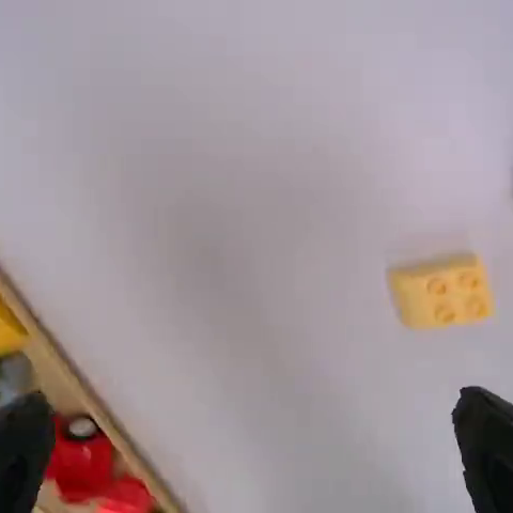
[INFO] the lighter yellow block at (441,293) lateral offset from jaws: 10.2 centimeters to the right
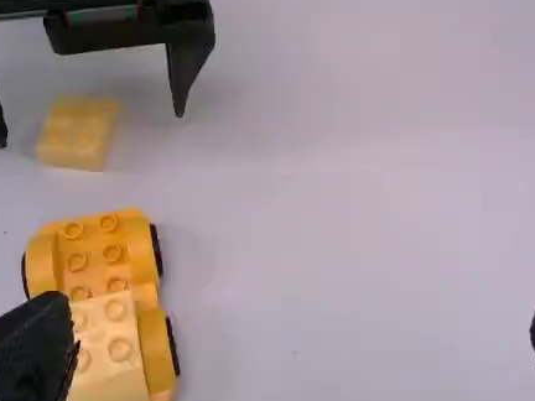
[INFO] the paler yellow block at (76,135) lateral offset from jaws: 12.7 centimeters to the left
